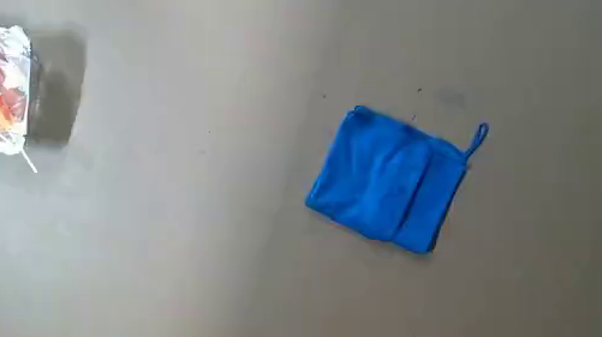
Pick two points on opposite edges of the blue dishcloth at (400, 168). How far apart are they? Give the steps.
True size ≈ 16.9 cm
Endpoints: (335, 137), (453, 193)
Size in the image = √((453 - 335)² + (193 - 137)²) = 131 px
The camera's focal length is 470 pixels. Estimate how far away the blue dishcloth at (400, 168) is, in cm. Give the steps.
Distance = focal length × true size / size in the image = 470 × 16.9 / 131 = 60.6 cm
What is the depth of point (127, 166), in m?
0.615
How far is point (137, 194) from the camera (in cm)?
61.8
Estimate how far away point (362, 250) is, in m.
0.615
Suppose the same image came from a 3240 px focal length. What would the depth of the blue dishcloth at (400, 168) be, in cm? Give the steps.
Distance = focal length × true size / size in the image = 3240 × 16.9 / 131 = 418.0 cm
